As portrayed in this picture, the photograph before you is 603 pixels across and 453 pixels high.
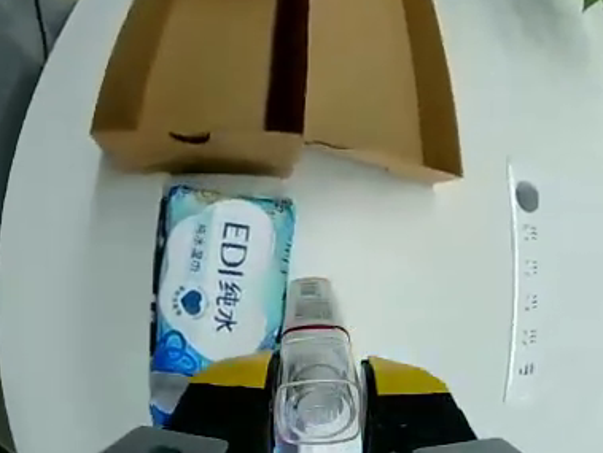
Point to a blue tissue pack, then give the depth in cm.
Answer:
(220,277), 21.7 cm

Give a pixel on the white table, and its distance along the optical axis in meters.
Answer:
(560, 78), 0.396 meters

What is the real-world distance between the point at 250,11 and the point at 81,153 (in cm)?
23.7

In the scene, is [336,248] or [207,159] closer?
[207,159]

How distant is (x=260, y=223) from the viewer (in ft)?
0.763

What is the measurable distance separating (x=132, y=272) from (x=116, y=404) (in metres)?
0.130

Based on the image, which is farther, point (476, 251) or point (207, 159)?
point (476, 251)

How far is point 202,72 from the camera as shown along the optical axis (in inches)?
11.83

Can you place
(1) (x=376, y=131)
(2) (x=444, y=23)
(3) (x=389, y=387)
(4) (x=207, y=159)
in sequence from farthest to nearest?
1. (2) (x=444, y=23)
2. (1) (x=376, y=131)
3. (4) (x=207, y=159)
4. (3) (x=389, y=387)

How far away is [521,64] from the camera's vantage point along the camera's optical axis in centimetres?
38.0

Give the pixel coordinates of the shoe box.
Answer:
(274,46)

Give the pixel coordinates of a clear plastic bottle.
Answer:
[317,388]

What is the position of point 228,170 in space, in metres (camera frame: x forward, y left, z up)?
(0.274, 0.062, 0.046)

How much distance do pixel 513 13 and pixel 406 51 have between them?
299 mm

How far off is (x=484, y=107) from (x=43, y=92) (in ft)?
1.722

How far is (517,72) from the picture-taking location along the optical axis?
37.5cm

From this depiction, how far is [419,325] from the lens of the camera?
0.302m

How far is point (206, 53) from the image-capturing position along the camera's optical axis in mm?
304

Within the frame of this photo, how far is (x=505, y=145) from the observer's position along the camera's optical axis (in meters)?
0.349

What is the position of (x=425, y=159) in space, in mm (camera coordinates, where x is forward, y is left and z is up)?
(314, -123, 66)

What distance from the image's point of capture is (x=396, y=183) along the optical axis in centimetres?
31.8
